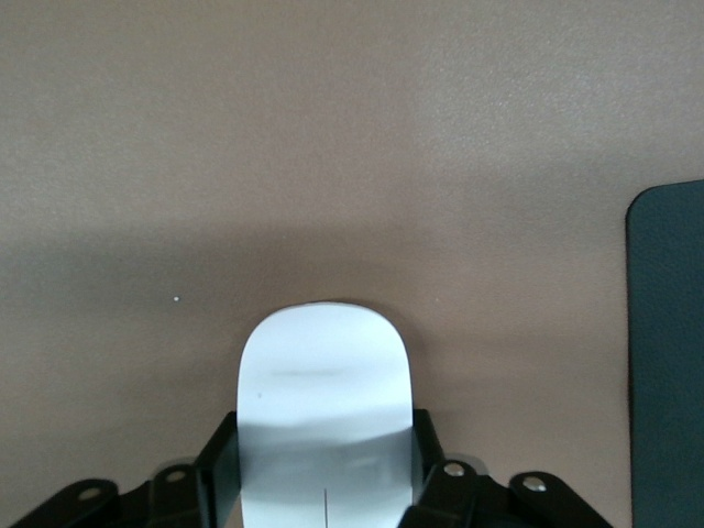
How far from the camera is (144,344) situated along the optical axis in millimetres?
149

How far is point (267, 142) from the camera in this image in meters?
0.14

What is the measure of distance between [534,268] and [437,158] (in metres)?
0.05

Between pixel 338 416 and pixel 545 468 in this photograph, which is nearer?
pixel 338 416

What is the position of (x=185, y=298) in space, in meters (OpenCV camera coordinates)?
(-0.059, 0.010, 0.146)

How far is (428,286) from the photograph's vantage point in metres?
0.15

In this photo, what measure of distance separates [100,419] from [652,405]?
8.05 inches

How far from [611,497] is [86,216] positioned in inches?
8.62

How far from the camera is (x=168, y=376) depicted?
0.15 m

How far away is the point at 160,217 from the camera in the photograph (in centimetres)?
14.1

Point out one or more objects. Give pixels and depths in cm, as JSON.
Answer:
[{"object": "white mouse", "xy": [325, 374], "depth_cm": 14.0}]

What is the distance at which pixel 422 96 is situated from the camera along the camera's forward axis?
5.36 inches

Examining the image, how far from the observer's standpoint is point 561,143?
5.50 inches

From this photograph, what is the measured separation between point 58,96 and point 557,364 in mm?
191

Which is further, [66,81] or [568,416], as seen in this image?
[568,416]

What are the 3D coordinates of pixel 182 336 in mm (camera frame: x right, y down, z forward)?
(-61, 24, 149)

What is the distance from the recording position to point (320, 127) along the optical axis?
13.7 centimetres
